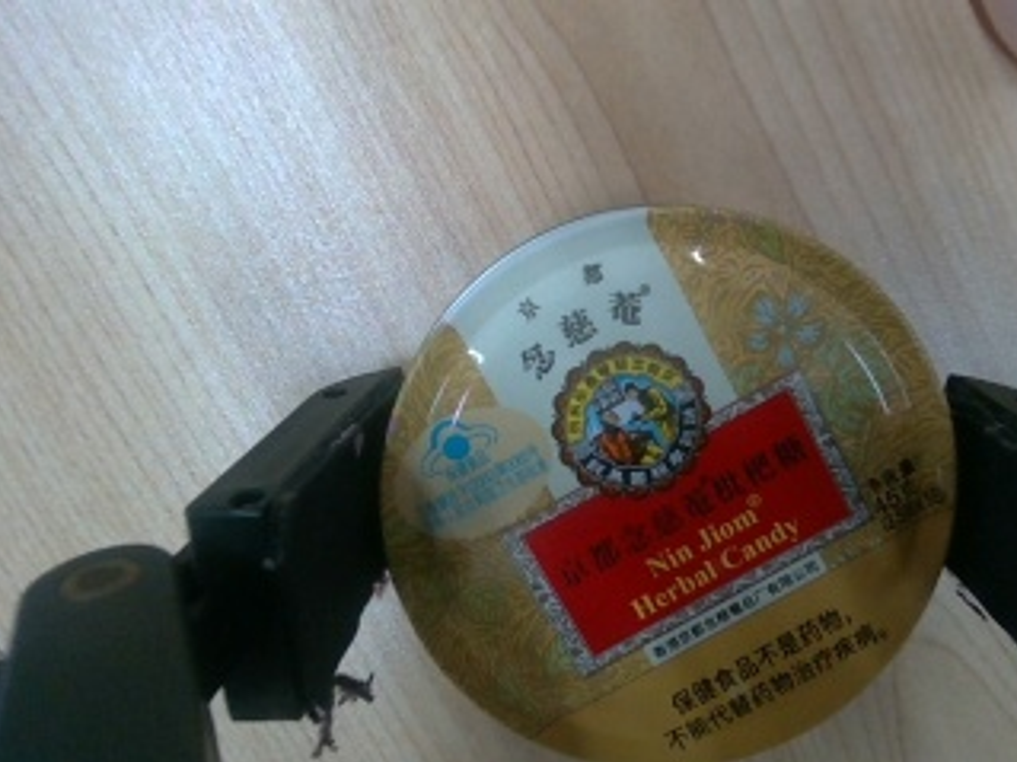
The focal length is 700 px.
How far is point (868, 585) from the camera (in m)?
0.077
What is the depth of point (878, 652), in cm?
7.8
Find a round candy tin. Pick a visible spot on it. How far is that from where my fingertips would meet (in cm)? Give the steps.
Where the fingertips would meet: at (653, 422), depth ~ 11.2 cm
Round candy tin: at (671, 460), depth ~ 7.4 cm
Forward = object depth - fingertip depth = 7.4 - 11.2 = -3.8 cm
Right of the fingertips ~ -0.1 cm
Down from the fingertips ~ 0.2 cm
Straight-line distance = sqrt(forward**2 + right**2 + down**2) = sqrt((-3.8)**2 + (-0.1)**2 + 0.2**2) = 3.8 cm
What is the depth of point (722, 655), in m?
0.089
